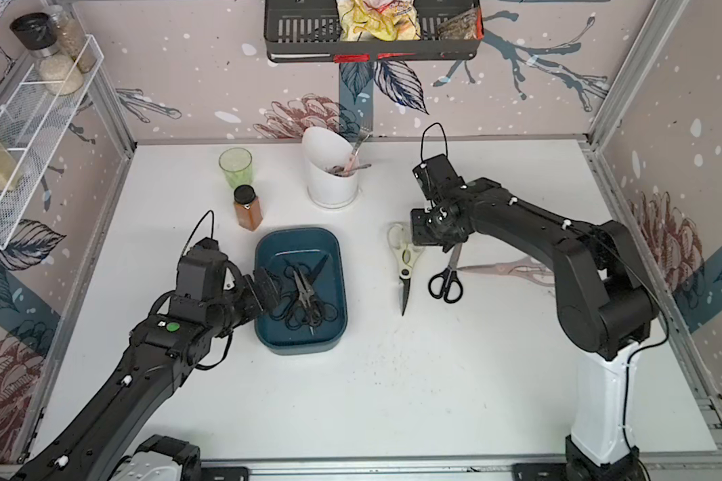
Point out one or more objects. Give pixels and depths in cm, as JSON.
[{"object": "black scissors with steel blades", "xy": [448, 284], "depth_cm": 96.9}, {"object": "black scissors", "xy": [288, 307], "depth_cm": 93.8}, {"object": "teal storage box", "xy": [310, 314], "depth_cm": 92.3}, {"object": "small black scissors", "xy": [314, 310], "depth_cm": 92.4}, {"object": "white utensil holder cup", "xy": [332, 179], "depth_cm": 100.5}, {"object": "fork in holder", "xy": [352, 166], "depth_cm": 105.4}]
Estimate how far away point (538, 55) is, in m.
1.13
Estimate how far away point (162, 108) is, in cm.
120.9
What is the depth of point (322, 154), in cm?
106.9
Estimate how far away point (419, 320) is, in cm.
92.5
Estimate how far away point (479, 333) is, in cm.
90.8
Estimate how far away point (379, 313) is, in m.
0.94
